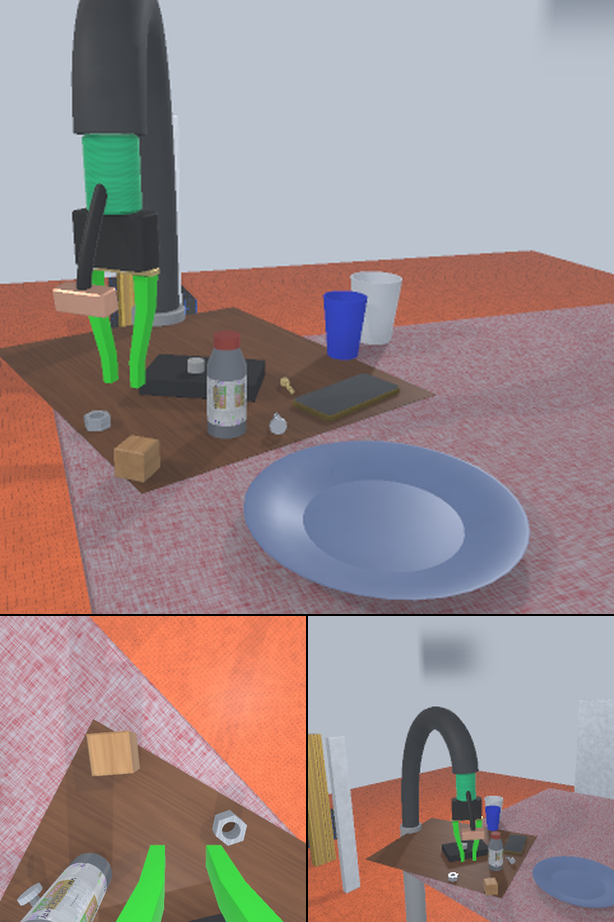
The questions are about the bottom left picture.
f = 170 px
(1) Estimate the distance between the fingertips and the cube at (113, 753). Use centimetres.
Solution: Looks like 8.6 centimetres.
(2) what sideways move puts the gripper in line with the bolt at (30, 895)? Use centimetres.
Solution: About 14.1 centimetres left.
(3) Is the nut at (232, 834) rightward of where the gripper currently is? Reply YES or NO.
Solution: YES
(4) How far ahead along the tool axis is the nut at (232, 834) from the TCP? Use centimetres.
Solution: I'd say 5.7 centimetres.
